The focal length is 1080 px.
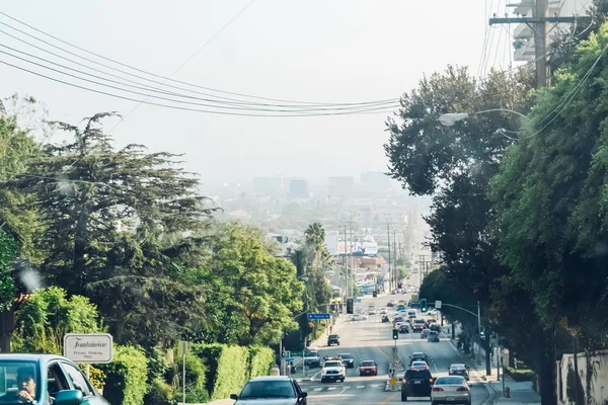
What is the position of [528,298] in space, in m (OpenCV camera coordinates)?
(8.39, 3.58, 40.22)

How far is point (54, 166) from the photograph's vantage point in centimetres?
4619

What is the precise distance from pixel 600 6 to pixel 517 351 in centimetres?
2591

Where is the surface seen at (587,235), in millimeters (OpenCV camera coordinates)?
(6123, 712, 23250)

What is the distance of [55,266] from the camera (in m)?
45.5

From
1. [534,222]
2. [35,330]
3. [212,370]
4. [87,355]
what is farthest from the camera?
[212,370]

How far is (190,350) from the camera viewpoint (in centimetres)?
5266

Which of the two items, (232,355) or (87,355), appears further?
(232,355)

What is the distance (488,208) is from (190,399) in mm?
16503

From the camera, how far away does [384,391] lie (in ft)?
219

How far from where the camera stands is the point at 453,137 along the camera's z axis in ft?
155

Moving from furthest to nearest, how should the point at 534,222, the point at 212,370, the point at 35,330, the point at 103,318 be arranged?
1. the point at 212,370
2. the point at 103,318
3. the point at 35,330
4. the point at 534,222

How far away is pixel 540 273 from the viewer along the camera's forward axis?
29031 mm

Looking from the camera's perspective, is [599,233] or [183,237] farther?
[183,237]

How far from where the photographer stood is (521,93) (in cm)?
4394

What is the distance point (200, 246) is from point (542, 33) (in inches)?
805

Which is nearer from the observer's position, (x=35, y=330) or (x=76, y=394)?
(x=76, y=394)

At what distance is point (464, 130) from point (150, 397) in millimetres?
17388

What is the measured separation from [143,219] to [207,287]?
5.18 meters

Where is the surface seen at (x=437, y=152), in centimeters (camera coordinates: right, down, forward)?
(597, -225, 4819)

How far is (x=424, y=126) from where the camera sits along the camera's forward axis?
48938 millimetres

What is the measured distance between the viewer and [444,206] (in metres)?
47.5

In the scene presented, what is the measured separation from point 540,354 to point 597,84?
77.4 feet
